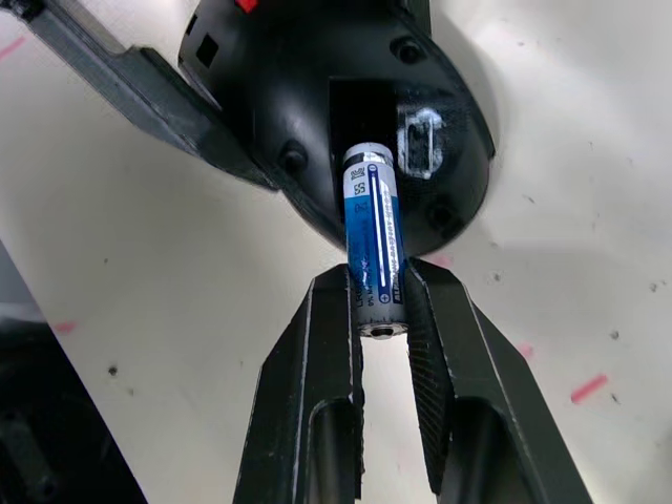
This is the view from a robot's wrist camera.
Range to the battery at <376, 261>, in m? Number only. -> 0.094
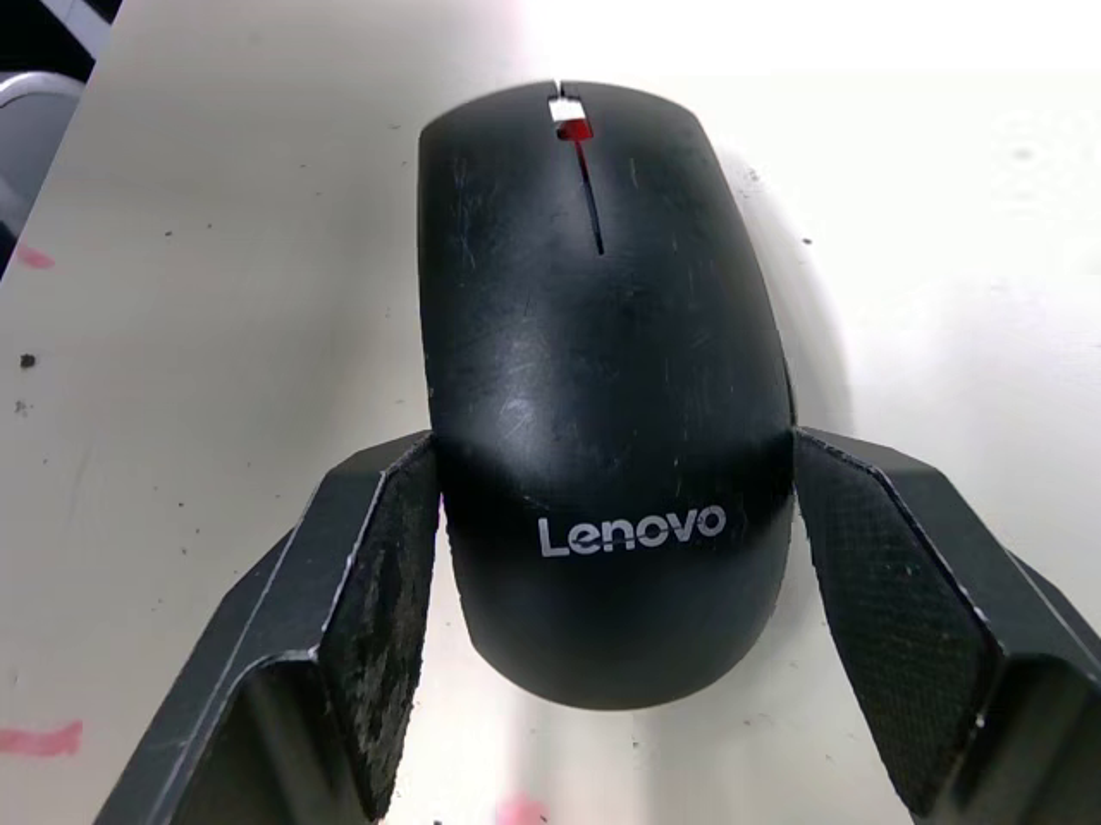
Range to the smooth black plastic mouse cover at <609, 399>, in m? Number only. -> 0.090
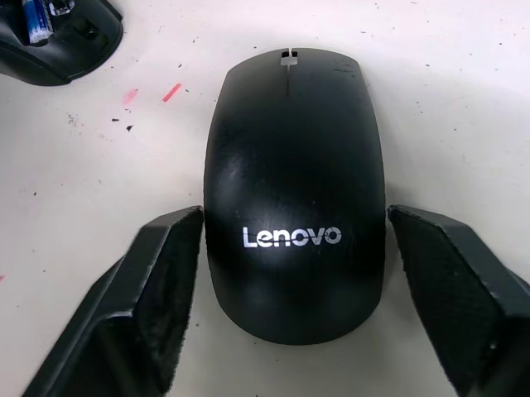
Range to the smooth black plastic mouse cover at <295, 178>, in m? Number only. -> 0.090
